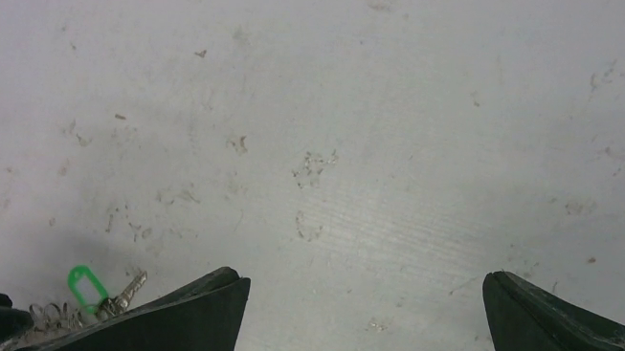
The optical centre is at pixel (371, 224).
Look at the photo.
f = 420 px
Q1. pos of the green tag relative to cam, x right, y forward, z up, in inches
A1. (-9.4, 13.5, -2.1)

